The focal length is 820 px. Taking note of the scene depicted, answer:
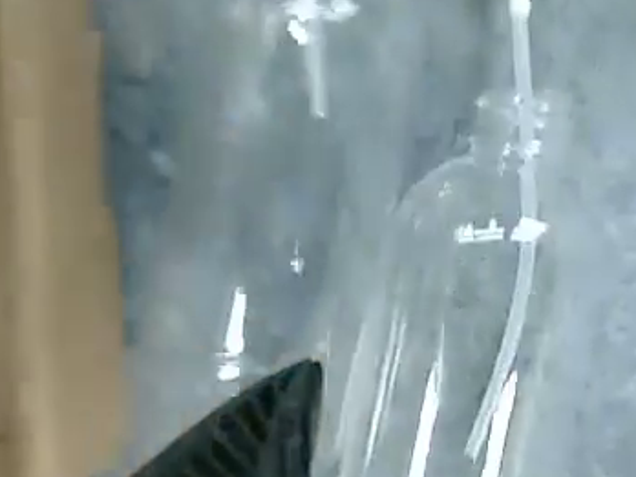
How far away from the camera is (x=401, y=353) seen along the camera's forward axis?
17.9 centimetres

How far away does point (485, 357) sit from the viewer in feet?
0.581

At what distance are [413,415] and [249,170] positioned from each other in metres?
0.065

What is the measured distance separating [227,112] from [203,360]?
5.5cm

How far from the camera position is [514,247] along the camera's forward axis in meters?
0.175

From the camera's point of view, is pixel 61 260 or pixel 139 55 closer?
pixel 61 260

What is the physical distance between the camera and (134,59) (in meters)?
0.185

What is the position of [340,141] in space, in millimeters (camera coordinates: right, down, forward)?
(5, -21, 180)

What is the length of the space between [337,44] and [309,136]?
2.1cm

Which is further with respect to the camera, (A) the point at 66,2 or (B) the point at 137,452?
(B) the point at 137,452

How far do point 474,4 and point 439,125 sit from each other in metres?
0.027

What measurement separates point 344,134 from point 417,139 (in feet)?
0.052

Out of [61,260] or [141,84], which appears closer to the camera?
[61,260]

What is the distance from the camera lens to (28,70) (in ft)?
0.474

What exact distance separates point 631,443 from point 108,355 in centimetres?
11.3

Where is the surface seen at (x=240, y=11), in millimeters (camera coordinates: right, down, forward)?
(-17, -49, 182)

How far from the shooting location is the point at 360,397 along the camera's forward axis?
18.1cm

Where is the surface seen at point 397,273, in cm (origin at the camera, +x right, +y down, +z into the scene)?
(1.7, 0.8, 17.9)

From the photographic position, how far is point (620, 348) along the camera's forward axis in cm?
17.3

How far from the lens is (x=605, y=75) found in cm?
17.2

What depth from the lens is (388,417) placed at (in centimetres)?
18.0
